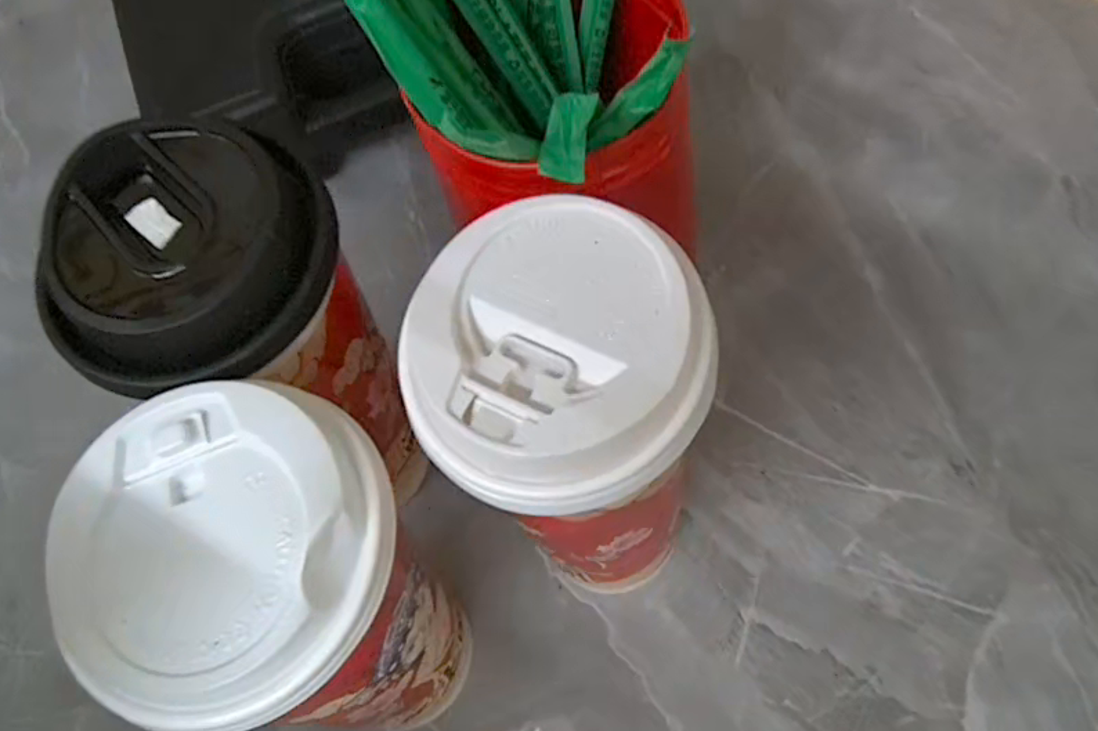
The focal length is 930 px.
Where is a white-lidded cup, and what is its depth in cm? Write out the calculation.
Position in the image: (250, 604)
Edge pixels: (46, 566), (410, 550)
Size in pixels = sqrt((410 - 46)^2 + (566 - 550)^2) = 364 px
Real size: about 8.9 cm
Distance from the camera = focal length * real size / size in pixels = 930 * 8.9 / 364 = 22.7 cm
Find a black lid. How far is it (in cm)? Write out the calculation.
Position in the image: (185, 264)
Edge pixels: (39, 259), (335, 259)
Size in pixels = 335 - 39 = 296 px
Real size: about 8.3 cm
Distance from the camera = focal length * real size / size in pixels = 930 * 8.3 / 296 = 26.1 cm
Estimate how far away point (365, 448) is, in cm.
25.4
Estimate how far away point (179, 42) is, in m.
0.454
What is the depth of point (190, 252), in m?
0.266
